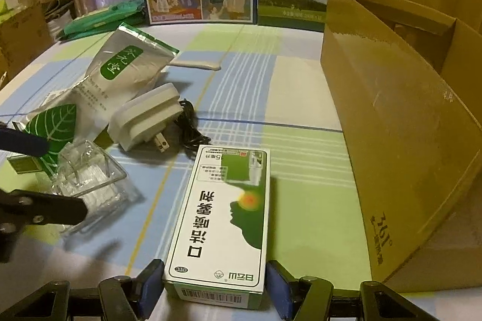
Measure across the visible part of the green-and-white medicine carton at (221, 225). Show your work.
Real size ≈ 4.8 cm
Edge pixels: (176, 221), (268, 230)
Size in the image = √((268 − 176)² + (230 − 221)²) = 92 px
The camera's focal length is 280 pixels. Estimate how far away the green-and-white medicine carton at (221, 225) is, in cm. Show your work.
Depth = focal length × real size ÷ size in the image = 280 × 4.8 ÷ 92 = 14.6 cm
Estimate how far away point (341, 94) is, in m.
0.259
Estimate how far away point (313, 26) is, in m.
0.439
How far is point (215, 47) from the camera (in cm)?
40.2
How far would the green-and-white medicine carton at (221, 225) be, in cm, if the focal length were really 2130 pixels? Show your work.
Depth = focal length × real size ÷ size in the image = 2130 × 4.8 ÷ 92 = 111.1 cm
